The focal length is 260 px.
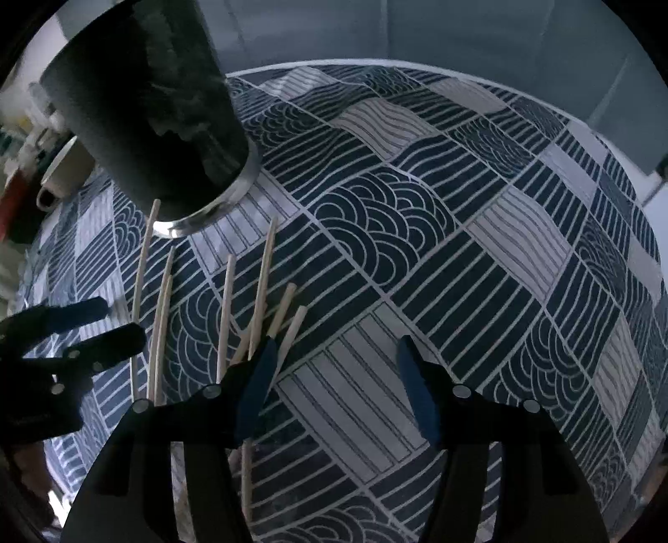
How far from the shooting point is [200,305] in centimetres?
14.3

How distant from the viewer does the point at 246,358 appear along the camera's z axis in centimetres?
12.9

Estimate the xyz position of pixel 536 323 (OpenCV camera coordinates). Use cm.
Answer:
(12.5, 2.8, 11.9)

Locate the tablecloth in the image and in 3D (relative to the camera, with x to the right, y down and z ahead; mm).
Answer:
(459,272), at (74, -4, 137)

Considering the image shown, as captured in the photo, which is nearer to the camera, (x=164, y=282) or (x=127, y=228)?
(x=164, y=282)

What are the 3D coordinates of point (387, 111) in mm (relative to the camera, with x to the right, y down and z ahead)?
(51, -157, 201)

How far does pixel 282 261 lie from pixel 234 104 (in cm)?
23.2

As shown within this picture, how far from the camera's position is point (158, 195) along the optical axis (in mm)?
132

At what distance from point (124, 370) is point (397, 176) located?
24.0 centimetres

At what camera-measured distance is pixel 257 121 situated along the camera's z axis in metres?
0.213

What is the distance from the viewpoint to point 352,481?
9.9 cm

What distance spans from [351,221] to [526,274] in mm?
120

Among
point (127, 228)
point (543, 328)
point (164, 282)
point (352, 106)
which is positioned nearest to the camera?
point (543, 328)

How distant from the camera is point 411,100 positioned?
0.210 m

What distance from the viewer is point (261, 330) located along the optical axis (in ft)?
0.437

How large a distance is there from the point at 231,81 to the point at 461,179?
344 millimetres

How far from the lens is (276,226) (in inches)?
6.27

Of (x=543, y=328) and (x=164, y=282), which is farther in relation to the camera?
(x=164, y=282)
